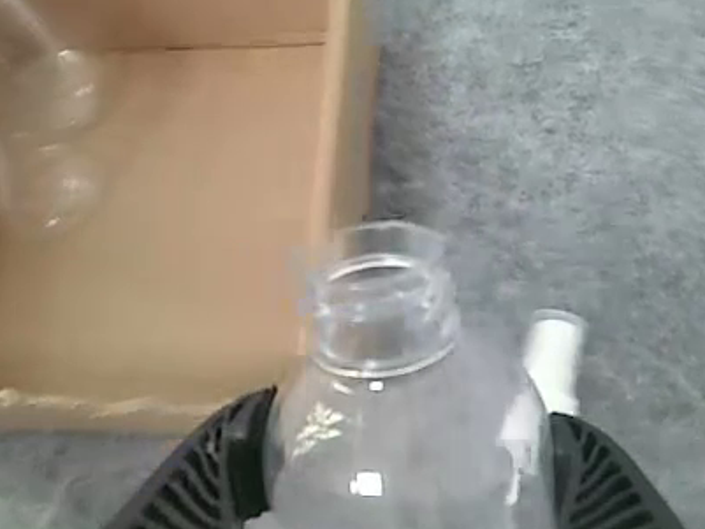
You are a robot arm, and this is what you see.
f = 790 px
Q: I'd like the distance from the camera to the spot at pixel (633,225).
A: about 27.4 centimetres
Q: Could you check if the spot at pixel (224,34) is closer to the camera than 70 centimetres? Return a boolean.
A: true
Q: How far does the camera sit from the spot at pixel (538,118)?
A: about 30.1 centimetres
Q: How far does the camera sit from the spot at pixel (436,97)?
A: about 31.5 centimetres
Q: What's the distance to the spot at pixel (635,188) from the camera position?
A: about 28.0 centimetres
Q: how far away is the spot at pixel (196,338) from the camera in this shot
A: about 28.7 centimetres
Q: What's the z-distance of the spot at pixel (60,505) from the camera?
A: about 27.3 centimetres
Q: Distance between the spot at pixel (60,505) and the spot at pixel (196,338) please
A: about 7.0 centimetres
